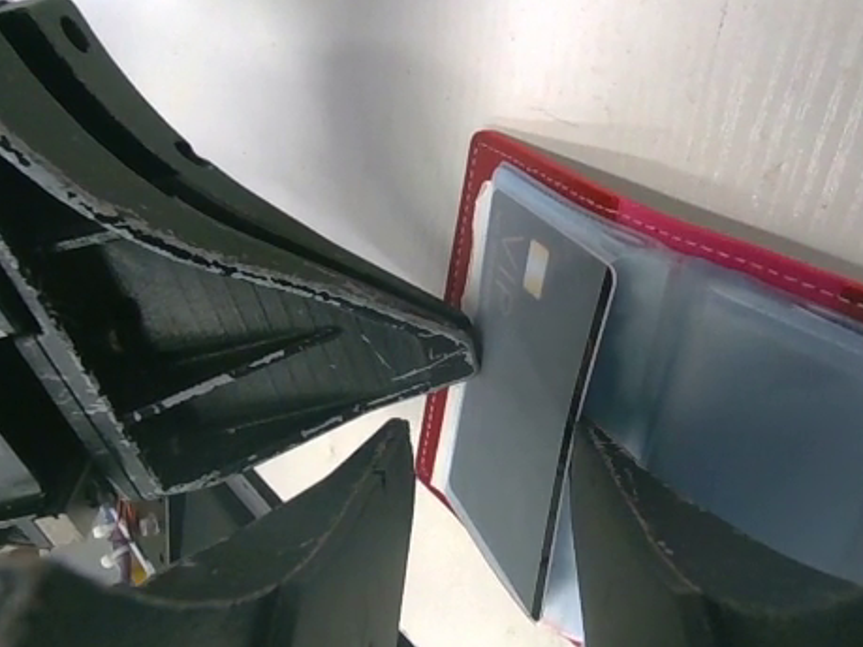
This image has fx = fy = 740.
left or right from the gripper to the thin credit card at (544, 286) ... right
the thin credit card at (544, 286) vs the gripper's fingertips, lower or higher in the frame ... higher
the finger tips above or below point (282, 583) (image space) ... above
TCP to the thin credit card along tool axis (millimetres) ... 29
